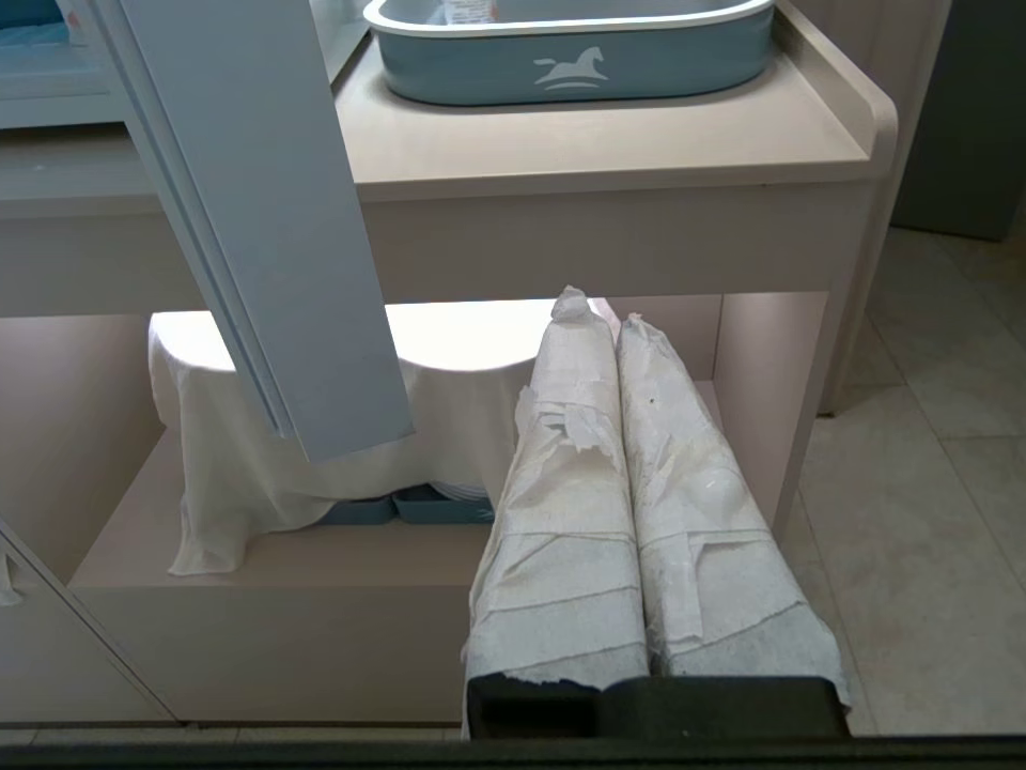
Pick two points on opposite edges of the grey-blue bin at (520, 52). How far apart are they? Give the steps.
Real size ≈ 31.4 cm
Edges: (382, 52), (771, 52)
Size in the image = 771 - 382 = 389 px
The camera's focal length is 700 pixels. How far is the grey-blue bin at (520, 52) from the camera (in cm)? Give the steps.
Distance from the camera = focal length · real size / size in the image = 700 · 31.4 / 389 = 56.5 cm
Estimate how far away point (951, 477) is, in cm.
135.9
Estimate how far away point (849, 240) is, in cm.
49.1
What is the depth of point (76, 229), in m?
0.493
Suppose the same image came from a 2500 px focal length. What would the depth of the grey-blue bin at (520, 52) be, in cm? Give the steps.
Distance from the camera = focal length · real size / size in the image = 2500 · 31.4 / 389 = 201.8 cm
